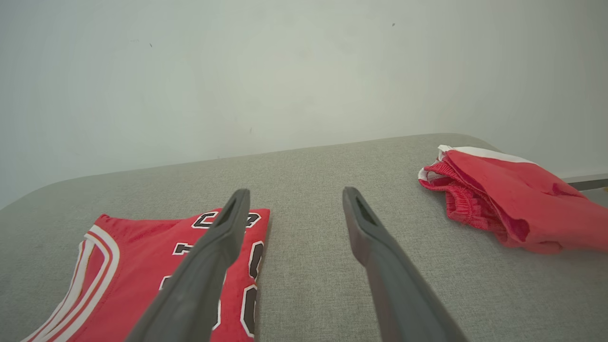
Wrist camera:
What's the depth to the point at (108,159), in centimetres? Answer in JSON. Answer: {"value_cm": 71.4}
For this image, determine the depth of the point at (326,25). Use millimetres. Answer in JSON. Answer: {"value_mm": 523}
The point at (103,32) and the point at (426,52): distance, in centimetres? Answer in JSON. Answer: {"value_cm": 78.1}
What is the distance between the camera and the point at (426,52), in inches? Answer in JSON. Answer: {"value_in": 21.5}
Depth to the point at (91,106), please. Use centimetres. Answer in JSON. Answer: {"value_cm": 63.1}
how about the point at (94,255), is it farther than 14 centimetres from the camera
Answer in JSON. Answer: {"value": true}
